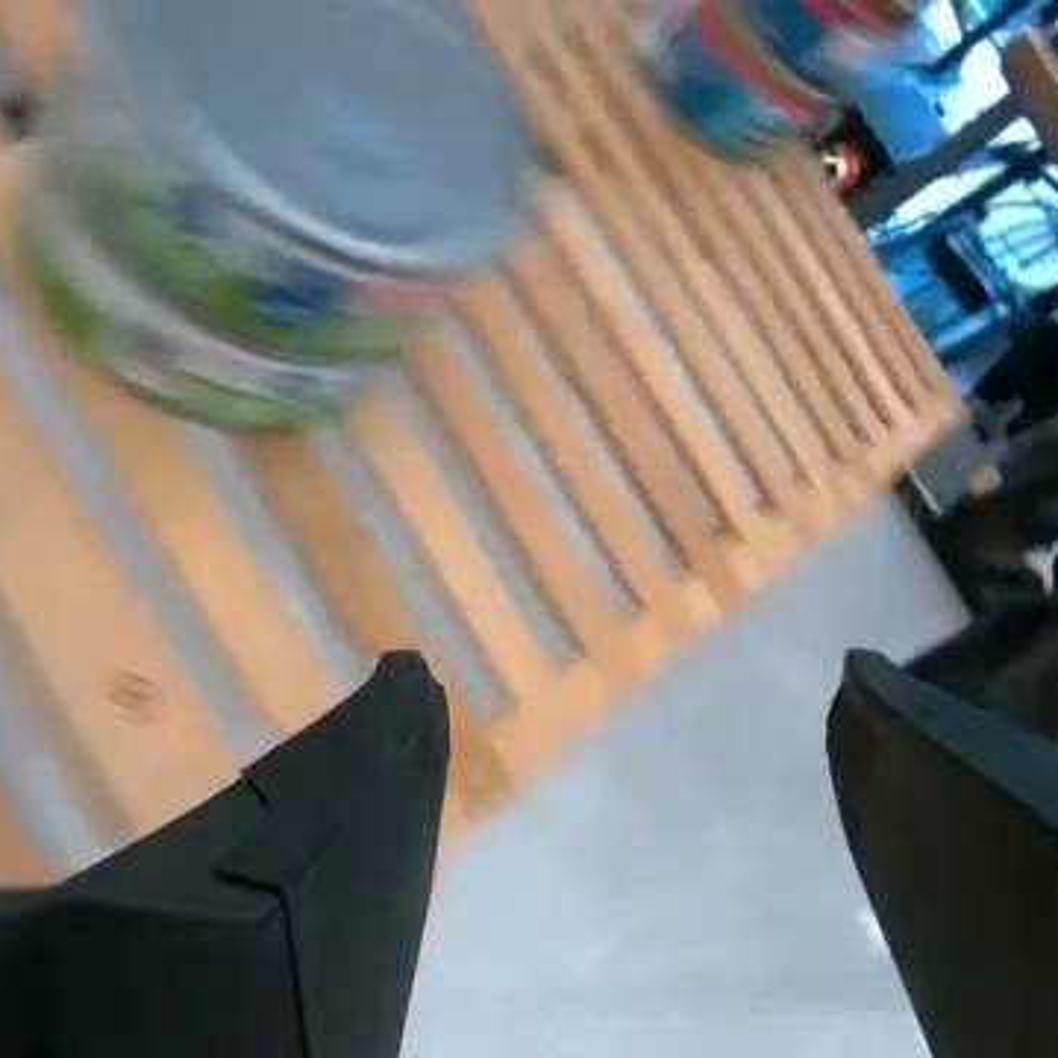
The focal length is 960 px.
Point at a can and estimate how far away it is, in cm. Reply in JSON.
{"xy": [286, 142], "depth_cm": 15.5}
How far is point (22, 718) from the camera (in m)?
0.30
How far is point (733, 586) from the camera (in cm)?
27.9
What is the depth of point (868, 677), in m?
0.10
